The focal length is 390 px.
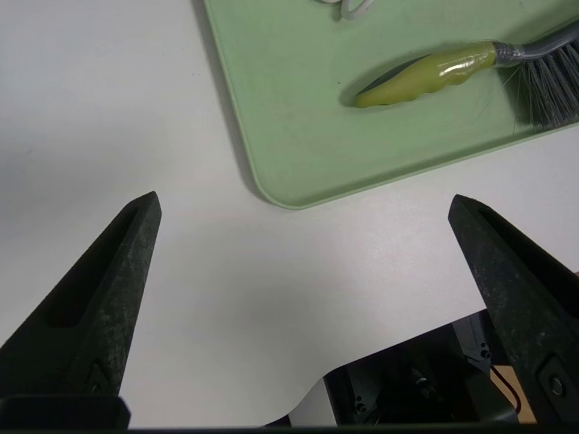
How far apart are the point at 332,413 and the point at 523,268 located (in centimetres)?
39.5

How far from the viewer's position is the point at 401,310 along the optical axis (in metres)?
0.34

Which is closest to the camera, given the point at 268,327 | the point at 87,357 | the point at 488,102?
the point at 87,357

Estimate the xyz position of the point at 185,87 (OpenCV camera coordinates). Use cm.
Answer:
(-7.7, -9.5, 28.3)

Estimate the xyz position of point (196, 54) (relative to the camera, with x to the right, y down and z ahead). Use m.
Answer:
(-0.069, -0.119, 0.283)

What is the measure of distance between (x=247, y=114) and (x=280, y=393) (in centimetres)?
22.8

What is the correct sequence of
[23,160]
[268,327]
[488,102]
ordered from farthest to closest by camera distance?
[488,102] → [268,327] → [23,160]

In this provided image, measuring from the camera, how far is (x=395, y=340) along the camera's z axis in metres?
0.34

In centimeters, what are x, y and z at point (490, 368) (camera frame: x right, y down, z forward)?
(25.9, 19.6, 50.6)

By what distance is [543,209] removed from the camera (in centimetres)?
36.6

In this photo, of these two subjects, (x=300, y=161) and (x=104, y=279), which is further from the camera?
(x=300, y=161)

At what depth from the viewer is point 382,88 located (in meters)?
0.29

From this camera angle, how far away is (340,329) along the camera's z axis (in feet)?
1.08

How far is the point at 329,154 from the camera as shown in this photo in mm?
311

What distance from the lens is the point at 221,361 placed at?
0.31m

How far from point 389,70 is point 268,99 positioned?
0.316ft

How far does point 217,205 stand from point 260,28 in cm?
13.7

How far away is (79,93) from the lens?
26.7 cm

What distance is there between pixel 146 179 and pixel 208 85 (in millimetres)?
83

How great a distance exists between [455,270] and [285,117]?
7.93 inches

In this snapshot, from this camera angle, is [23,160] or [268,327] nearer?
[23,160]

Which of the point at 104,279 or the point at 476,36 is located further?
the point at 476,36

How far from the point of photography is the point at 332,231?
31.9 cm
